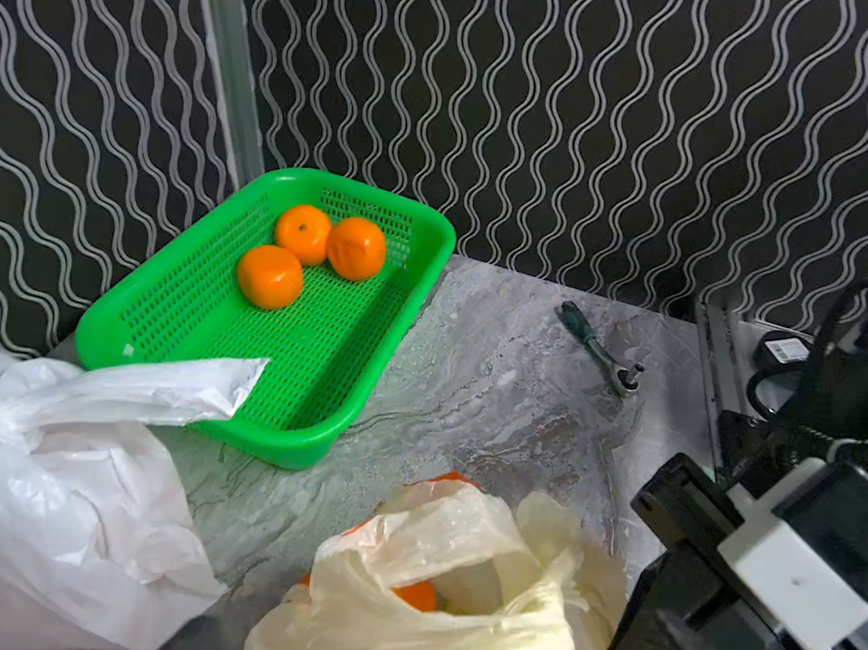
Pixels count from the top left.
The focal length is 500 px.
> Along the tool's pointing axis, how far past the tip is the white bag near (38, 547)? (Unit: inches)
5.6 inches
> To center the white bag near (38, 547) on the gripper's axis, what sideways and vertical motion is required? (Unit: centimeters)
Left 22.2 centimeters, then down 12.3 centimeters
